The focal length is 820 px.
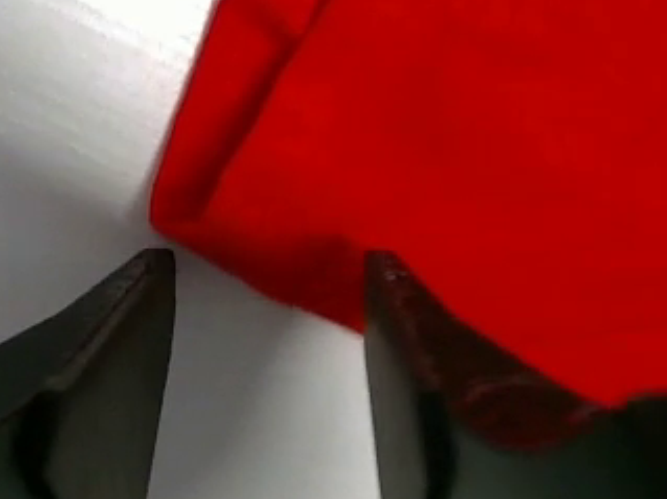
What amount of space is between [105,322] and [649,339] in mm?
139

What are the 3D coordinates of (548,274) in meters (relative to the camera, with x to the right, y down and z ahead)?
(0.047, 0.005, 0.182)

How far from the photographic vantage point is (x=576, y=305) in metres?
0.187

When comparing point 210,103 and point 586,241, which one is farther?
point 586,241

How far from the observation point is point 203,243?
14.9 cm

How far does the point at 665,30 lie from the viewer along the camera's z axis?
0.572ft

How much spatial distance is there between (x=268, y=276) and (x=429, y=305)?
0.050 meters

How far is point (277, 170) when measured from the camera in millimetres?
151

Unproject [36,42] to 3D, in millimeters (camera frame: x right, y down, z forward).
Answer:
(-49, -34, 131)

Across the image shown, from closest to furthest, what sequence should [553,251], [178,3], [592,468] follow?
[592,468] < [178,3] < [553,251]

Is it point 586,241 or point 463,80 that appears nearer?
point 463,80

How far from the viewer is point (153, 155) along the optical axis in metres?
0.144

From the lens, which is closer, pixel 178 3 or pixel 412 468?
pixel 412 468

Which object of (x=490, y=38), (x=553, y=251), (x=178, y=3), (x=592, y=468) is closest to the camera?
(x=592, y=468)

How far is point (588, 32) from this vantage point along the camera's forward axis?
16.8 centimetres

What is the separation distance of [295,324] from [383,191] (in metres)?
0.032

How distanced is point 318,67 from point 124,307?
62mm

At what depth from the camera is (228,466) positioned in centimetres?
16.9

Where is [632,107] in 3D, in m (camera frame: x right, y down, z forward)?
(0.064, -0.031, 0.177)

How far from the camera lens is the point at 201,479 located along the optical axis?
0.167 metres

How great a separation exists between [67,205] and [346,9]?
0.200 ft

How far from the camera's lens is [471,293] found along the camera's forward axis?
0.578 ft

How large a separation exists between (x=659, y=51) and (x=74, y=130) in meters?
0.122
